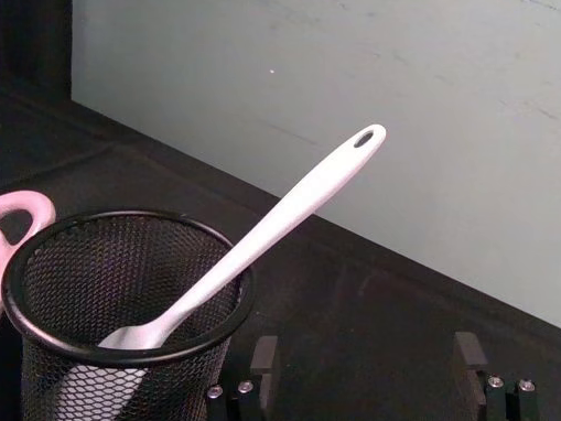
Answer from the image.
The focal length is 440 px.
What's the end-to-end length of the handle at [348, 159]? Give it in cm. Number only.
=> 13.7
